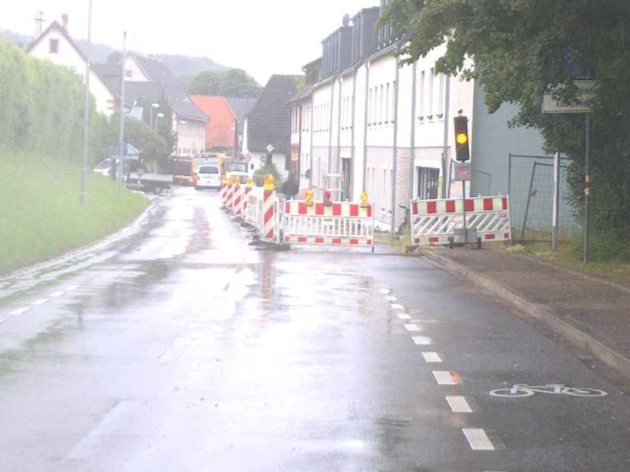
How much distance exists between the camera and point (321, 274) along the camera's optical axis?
1948 inches

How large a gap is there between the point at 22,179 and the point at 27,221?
5.92m

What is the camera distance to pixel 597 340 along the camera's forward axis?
785 inches

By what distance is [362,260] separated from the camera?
161ft

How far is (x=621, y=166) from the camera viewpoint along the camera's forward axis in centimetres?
3879

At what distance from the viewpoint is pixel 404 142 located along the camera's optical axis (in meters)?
76.0

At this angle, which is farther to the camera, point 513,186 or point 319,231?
point 513,186

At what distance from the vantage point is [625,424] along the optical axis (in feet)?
45.3

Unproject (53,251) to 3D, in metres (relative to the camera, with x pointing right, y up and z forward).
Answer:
(-4.62, -0.27, 40.32)

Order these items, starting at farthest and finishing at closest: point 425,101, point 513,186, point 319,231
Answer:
point 425,101 > point 513,186 > point 319,231

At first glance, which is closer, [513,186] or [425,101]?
[513,186]

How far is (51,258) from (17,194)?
9465 mm

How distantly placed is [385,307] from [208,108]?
18.9 feet

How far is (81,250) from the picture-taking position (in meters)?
44.7

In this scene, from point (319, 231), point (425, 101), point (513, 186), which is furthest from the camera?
point (425, 101)

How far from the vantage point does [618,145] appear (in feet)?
127

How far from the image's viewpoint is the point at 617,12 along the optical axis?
33842 mm

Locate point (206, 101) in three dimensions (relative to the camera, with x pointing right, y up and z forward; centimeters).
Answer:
(-235, 291, 4941)

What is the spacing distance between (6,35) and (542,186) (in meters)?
18.5

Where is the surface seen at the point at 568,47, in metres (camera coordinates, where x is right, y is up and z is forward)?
(3.32, 2.45, 29.64)

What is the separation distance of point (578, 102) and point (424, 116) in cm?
3469

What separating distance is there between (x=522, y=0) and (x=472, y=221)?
2064 centimetres
